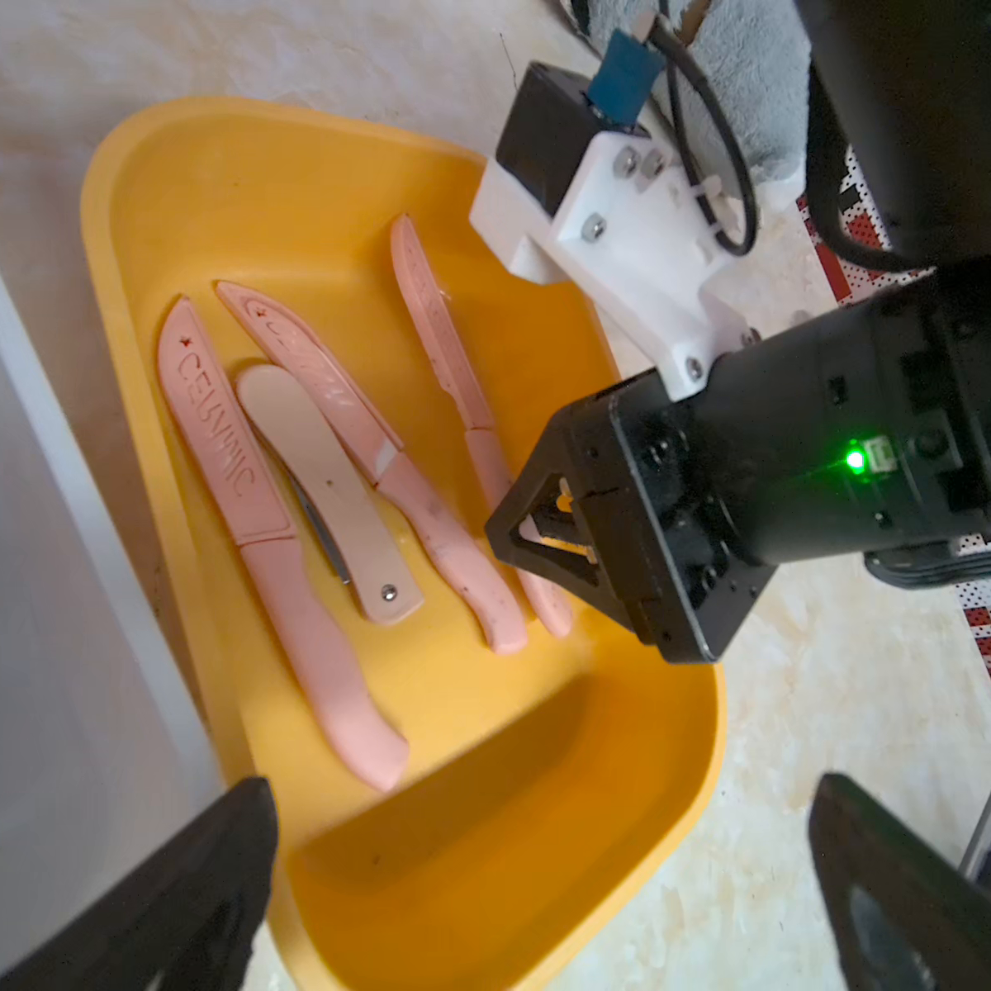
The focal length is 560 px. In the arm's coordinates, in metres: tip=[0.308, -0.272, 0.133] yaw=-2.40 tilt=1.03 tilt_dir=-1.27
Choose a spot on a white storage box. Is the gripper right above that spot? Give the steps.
White storage box: at (38, 600)
Going straight down, the gripper lands at: (330, 781)
Offset right in the image ≈ -0.086 m
Offset up in the image ≈ 0.044 m
Image right, in the arm's axes = (cos(yaw), sin(yaw)) = (cos(-2.40), sin(-2.40)) = (-0.737, -0.675)
Image up, in the arm's axes = (-sin(yaw), cos(yaw)) = (0.675, -0.737)
Move = offset right × image right + offset up × image up = -0.086 × (-0.737, -0.675) + 0.044 × (0.675, -0.737) = (0.093, 0.026) m
New position = tip + move = (0.308, -0.272) + (0.093, 0.026) = (0.401, -0.246) m
Distance to move = √(0.093² + 0.026²) = 0.097 m
Lined up (within 0.02 m)? 0.097 ≥ 0.02, so no
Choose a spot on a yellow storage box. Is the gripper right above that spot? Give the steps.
Yellow storage box: at (699, 774)
Going straight down, the gripper lands at: (330, 781)
Offset right in the image ≈ 0.110 m
Offset up in the image ≈ 0.001 m
Image right, in the arm's axes = (cos(yaw), sin(yaw)) = (cos(-2.40), sin(-2.40)) = (-0.737, -0.675)
Image up, in the arm's axes = (-sin(yaw), cos(yaw)) = (0.675, -0.737)
Move = offset right × image right + offset up × image up = 0.110 × (-0.737, -0.675) + 0.001 × (0.675, -0.737) = (-0.080, -0.075) m
New position = tip + move = (0.308, -0.272) + (-0.080, -0.075) = (0.228, -0.347) m
Distance to move = √((-0.080)² + (-0.075)²) = 0.110 m
Lined up (within 0.02 m)? 0.110 ≥ 0.02, so no
